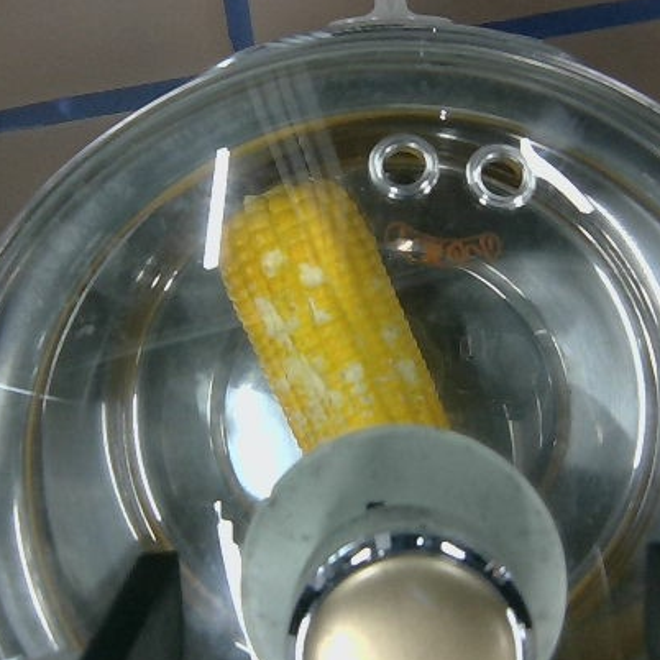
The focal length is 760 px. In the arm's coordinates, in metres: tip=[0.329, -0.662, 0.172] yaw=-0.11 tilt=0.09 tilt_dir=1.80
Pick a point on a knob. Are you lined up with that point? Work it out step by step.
Knob: at (398, 554)
Where the gripper would land: (407, 563)
Error right in the picture ≈ -0.003 m
Error up in the picture ≈ 0.012 m
Picture right, in the arm's axes = (cos(yaw), sin(yaw)) = (cos(-0.11), sin(-0.11)) = (0.994, -0.110)
Picture up, in the arm's axes = (-sin(yaw), cos(yaw)) = (0.110, 0.994)
Move = error right × picture right + error up × picture up = -0.003 × (0.994, -0.110) + 0.012 × (0.110, 0.994) = (-0.002, 0.012) m
Goal = tip + move = (0.329, -0.662) + (-0.002, 0.012) = (0.327, -0.650) m
Distance to move = √((-0.002)² + 0.012²) = 0.012 m
Lined up (within 0.02 m)? 0.012 < 0.02, so yes
